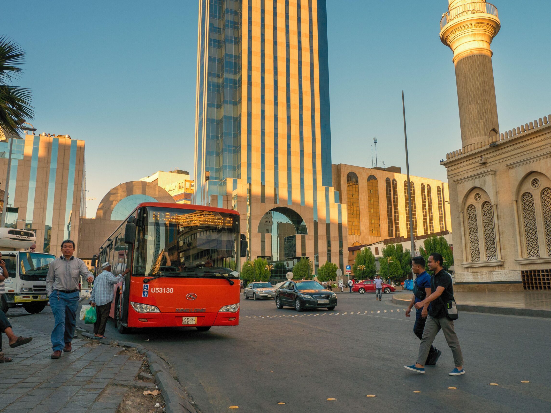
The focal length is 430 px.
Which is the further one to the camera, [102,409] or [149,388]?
[149,388]

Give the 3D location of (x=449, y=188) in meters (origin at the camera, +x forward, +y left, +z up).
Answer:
(32.82, -13.56, 1.43)

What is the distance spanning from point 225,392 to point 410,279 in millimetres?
51863

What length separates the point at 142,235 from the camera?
9549 millimetres

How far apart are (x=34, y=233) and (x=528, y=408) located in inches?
769

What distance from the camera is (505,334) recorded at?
394 inches

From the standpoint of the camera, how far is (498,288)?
2843cm

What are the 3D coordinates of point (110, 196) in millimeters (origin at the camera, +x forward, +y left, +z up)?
(72676, 27835, 1755)

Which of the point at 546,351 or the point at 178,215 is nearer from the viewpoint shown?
the point at 546,351

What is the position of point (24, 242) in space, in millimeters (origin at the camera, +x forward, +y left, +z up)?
(17906, 10414, -1480)

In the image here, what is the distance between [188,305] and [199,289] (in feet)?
1.36

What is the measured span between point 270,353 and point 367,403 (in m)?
3.58

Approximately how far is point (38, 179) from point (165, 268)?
2978 inches

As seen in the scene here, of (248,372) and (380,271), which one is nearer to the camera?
(248,372)

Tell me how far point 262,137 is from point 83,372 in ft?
246

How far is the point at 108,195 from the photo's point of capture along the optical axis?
72624 millimetres

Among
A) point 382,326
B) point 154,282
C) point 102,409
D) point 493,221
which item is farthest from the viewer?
point 493,221

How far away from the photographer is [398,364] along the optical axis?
6.67 m

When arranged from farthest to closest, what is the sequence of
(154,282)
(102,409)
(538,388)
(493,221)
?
(493,221), (154,282), (538,388), (102,409)

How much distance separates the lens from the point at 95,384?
500 cm

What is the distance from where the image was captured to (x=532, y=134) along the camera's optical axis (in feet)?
87.1

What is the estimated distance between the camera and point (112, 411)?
3997mm

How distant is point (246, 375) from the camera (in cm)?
618
